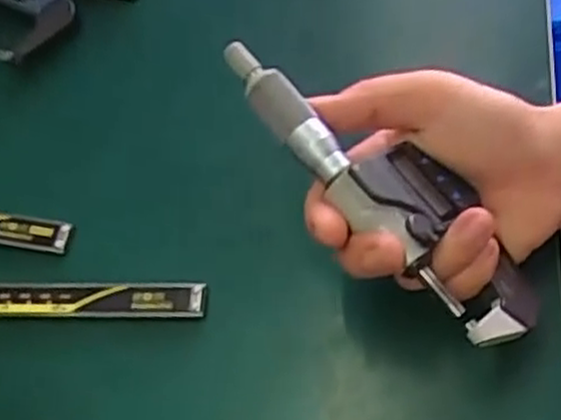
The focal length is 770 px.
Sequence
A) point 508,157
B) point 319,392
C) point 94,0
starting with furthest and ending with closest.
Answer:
point 94,0, point 319,392, point 508,157

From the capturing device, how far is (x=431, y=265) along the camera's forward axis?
0.965 feet

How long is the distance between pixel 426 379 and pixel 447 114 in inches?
4.40

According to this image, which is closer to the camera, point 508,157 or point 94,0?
point 508,157

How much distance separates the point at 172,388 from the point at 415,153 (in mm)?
151

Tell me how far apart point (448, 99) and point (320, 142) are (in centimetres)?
5.4

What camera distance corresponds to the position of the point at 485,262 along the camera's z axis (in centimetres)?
29.7

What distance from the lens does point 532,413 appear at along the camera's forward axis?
0.30 meters

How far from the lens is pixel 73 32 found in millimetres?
444

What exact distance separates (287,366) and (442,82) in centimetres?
14.1

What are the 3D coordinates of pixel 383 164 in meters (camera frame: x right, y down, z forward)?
(0.040, -0.017, 0.298)

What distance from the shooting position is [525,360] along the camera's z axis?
0.31 metres

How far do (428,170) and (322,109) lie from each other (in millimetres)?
48

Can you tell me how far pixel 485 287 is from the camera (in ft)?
0.99

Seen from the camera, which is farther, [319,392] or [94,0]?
[94,0]

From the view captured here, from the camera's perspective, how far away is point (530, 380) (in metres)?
0.31

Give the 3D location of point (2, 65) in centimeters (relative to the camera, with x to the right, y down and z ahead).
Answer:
(-14.6, -7.5, 45.0)

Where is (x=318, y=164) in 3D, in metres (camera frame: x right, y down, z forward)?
(0.015, -0.017, 0.302)

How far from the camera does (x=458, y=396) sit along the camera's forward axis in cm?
31.1

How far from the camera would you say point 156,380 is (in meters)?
0.35

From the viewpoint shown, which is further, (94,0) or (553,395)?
(94,0)

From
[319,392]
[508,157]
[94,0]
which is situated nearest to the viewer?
[508,157]

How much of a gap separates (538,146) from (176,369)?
0.613ft
